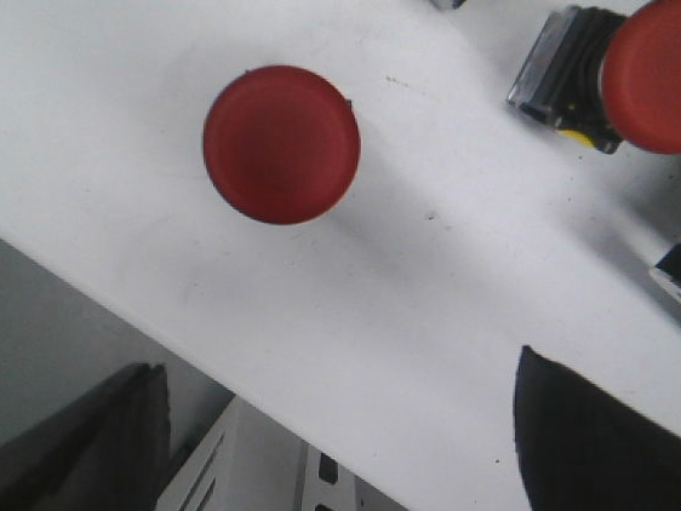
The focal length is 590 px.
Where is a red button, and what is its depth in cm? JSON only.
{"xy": [281, 145], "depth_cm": 14.3}
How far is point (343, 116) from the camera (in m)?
0.142
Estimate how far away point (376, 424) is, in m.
0.249
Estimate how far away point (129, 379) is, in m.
0.102
